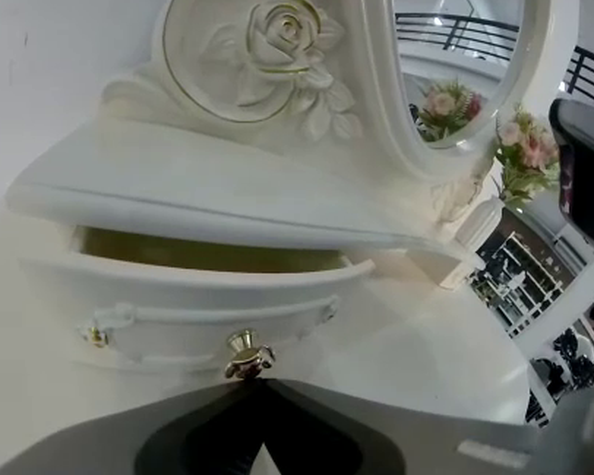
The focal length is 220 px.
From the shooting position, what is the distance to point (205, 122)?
164mm

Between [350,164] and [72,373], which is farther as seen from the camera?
[350,164]

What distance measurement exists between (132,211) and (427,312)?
0.38 metres

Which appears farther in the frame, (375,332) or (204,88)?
(375,332)

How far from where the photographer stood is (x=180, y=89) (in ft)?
0.45

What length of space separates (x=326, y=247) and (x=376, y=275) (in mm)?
237

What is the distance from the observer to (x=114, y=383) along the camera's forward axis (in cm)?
8.0

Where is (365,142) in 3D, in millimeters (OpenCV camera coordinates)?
(80, -112, 256)

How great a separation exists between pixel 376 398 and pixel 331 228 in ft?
0.48

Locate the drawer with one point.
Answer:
(204, 294)

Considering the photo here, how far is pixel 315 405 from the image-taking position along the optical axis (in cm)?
6.8

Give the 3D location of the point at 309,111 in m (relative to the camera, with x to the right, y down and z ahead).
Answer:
(0.014, -0.121, 0.205)

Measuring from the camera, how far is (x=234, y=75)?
0.494 ft

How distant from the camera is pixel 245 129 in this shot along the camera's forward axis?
184 millimetres

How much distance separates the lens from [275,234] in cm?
9.2

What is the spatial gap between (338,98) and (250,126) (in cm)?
9.4

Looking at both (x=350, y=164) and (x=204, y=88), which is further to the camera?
(x=350, y=164)

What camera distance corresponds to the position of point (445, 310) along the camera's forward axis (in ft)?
1.16
